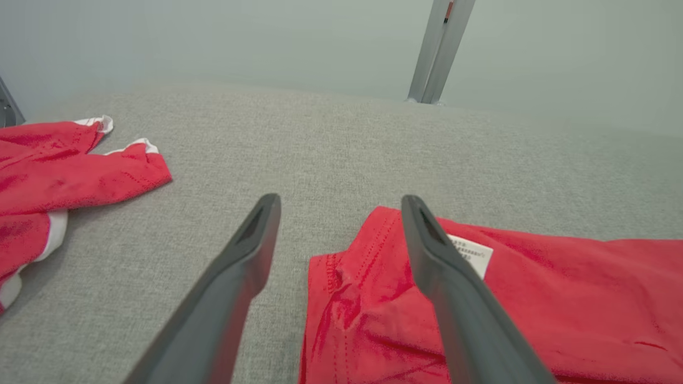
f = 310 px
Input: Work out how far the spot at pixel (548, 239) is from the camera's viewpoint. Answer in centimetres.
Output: about 20.7 cm
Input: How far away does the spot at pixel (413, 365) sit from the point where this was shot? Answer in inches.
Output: about 5.6 in
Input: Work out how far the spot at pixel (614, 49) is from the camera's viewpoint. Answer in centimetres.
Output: about 62.1 cm
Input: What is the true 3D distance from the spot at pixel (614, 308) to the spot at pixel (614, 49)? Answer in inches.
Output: about 27.7 in
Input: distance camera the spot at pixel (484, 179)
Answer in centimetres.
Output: about 27.2 cm
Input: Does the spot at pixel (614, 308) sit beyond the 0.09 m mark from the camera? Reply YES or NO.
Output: YES
